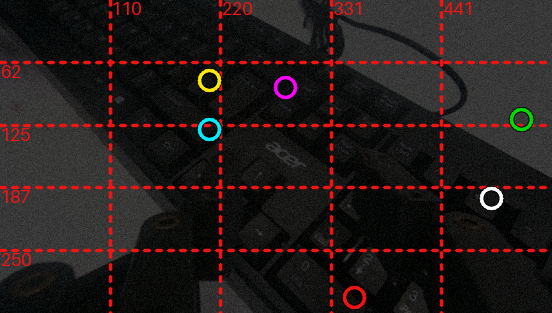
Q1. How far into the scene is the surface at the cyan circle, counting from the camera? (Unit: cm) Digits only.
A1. 14.9

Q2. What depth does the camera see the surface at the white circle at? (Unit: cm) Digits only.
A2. 12.7

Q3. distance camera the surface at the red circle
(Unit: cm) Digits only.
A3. 10.9

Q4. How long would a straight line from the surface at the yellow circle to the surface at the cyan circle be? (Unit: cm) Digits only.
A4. 3.6

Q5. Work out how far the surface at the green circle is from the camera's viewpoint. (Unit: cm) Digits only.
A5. 18.3

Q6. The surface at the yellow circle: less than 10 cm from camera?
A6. no

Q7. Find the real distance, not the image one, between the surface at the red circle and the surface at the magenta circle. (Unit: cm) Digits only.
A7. 11.2

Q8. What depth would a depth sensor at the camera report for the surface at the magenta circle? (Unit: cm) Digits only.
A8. 16.8

